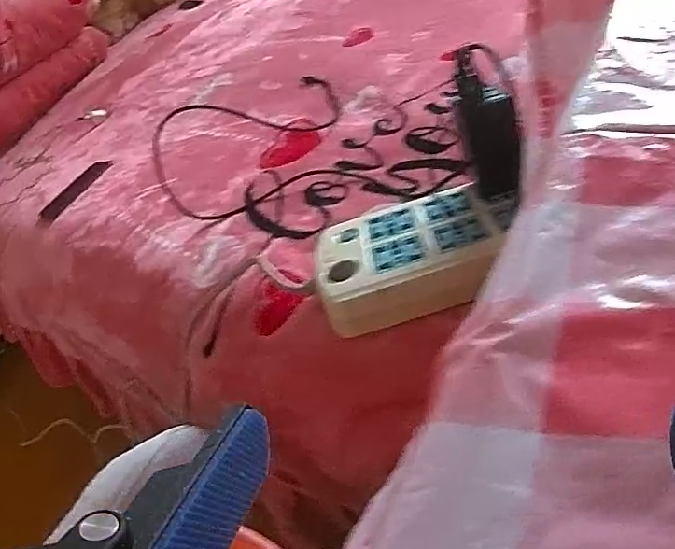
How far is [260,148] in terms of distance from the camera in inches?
25.37

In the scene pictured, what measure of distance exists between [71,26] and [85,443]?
104.2 cm

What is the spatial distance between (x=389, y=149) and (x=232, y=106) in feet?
1.14

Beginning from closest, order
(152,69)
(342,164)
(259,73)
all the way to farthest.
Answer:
1. (342,164)
2. (259,73)
3. (152,69)

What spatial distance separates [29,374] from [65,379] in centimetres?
49.5

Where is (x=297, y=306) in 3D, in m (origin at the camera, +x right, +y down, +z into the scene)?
(-0.029, 0.023, 0.408)

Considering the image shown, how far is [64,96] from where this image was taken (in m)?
1.39

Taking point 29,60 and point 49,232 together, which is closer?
point 49,232

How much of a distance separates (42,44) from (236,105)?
0.90 meters

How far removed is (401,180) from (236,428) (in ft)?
1.30

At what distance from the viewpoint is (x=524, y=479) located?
6.74 inches

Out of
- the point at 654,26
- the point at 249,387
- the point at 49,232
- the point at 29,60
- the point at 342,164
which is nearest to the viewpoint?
the point at 654,26

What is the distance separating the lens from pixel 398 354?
1.142ft

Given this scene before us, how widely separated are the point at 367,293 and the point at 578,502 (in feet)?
0.67

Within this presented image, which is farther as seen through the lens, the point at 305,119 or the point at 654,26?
the point at 305,119

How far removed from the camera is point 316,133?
2.024ft

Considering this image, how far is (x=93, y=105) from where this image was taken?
116.7 centimetres

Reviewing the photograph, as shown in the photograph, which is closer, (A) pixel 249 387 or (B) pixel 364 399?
(B) pixel 364 399

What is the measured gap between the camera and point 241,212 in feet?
1.80

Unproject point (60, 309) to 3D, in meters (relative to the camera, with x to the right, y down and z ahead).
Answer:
(-0.380, 0.049, 0.711)

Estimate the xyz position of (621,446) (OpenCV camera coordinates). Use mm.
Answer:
(89, 57, 163)

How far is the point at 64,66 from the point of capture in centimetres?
135.3

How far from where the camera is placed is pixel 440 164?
473mm
